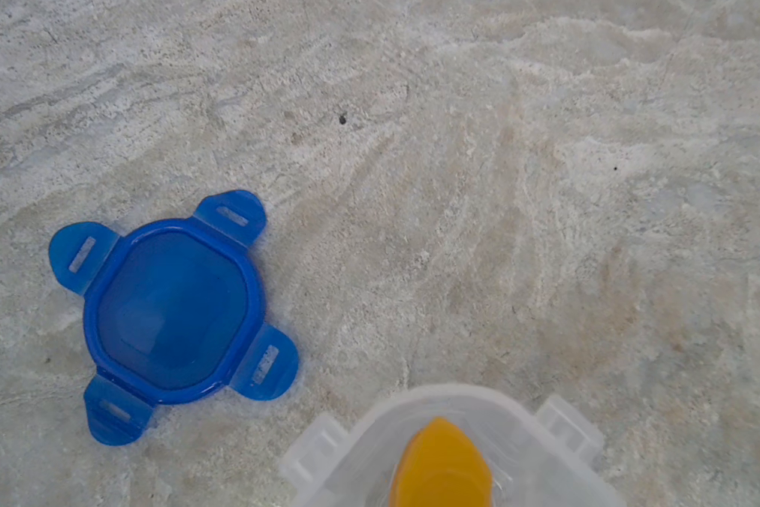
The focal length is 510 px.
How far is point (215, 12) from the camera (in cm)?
28.4
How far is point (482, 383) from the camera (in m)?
0.256
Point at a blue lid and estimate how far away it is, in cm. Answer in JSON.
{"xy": [178, 330], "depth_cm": 24.8}
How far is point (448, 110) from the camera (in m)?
0.279
